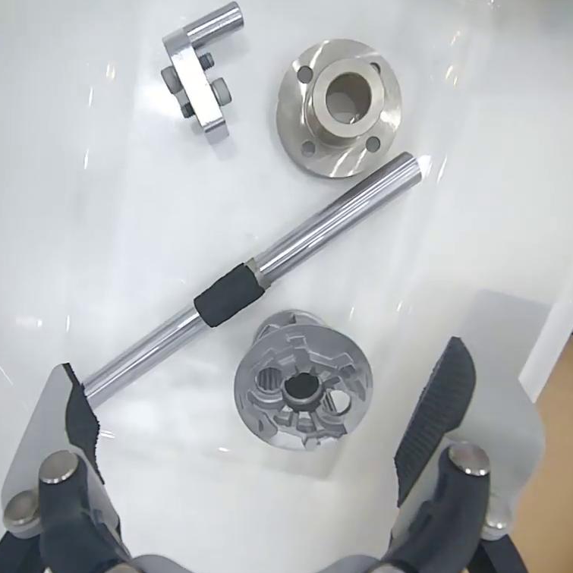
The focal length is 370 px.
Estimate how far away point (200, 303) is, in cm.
18.9
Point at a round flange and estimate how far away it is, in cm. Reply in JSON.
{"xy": [338, 105], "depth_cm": 16.6}
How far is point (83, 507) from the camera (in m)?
0.073
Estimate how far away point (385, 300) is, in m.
0.205
